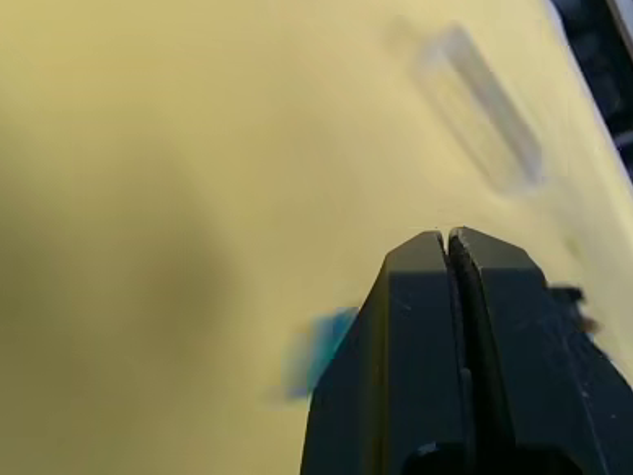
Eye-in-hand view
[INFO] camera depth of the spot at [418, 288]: 74 mm
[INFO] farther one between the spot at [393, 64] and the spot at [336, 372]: The spot at [393, 64]
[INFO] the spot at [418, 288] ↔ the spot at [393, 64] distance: 245 mm
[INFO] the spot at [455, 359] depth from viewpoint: 64 mm
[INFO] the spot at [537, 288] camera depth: 72 mm
